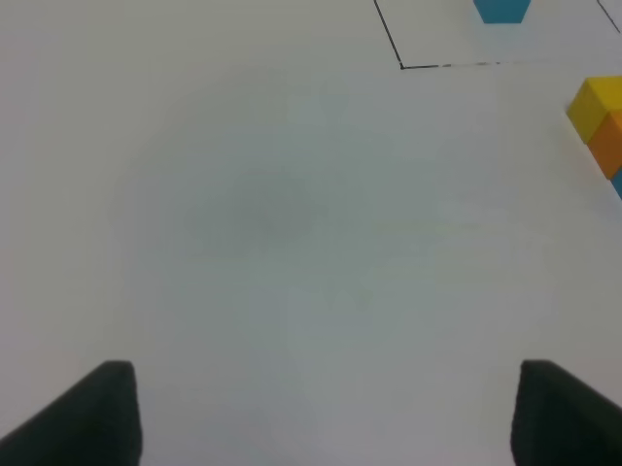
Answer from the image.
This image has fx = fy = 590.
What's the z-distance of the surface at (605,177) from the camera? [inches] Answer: 18.6 in.
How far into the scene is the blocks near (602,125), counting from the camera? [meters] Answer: 0.467 m.
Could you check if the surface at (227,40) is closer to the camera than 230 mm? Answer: No.
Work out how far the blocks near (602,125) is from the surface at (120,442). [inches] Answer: 18.0 in.
